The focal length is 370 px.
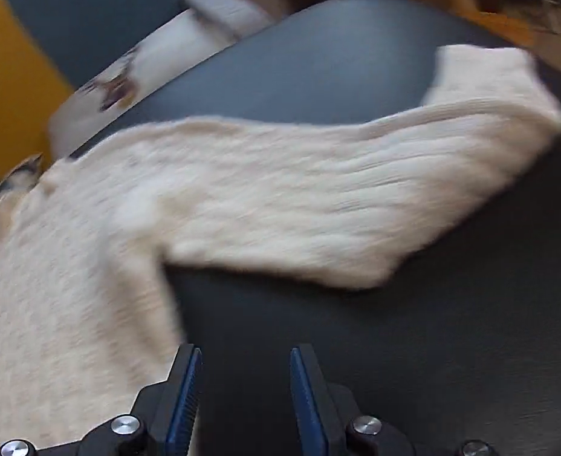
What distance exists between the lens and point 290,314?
0.211 metres

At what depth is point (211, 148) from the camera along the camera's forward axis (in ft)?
1.025

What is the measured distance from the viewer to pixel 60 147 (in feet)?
2.483

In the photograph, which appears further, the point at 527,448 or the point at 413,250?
the point at 413,250

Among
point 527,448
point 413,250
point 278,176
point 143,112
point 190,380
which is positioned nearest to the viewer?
point 190,380

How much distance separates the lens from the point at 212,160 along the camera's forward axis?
0.303m

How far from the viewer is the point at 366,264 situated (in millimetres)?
206

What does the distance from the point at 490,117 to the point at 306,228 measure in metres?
0.144

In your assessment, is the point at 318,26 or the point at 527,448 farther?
the point at 318,26

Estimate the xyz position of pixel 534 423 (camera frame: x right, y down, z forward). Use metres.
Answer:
(0.126, 0.089, 0.129)

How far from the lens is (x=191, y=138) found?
32.8cm

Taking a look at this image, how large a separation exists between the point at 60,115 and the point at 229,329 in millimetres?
840

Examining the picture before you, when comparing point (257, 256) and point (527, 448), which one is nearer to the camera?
point (527, 448)

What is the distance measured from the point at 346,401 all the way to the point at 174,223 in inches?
8.27

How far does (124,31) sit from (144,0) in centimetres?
9.5

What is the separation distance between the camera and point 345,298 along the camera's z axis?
0.204 m

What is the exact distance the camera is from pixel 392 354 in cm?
17.8

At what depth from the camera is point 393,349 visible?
17.9 cm

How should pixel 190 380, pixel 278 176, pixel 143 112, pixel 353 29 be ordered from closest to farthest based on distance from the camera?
pixel 190 380 → pixel 278 176 → pixel 353 29 → pixel 143 112

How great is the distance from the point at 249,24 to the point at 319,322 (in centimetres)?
50.0

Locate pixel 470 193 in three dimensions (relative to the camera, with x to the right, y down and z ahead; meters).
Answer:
(0.115, -0.022, 0.203)

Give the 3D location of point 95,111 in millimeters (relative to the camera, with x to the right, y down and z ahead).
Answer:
(-399, -264, 714)

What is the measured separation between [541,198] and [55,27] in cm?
101.9
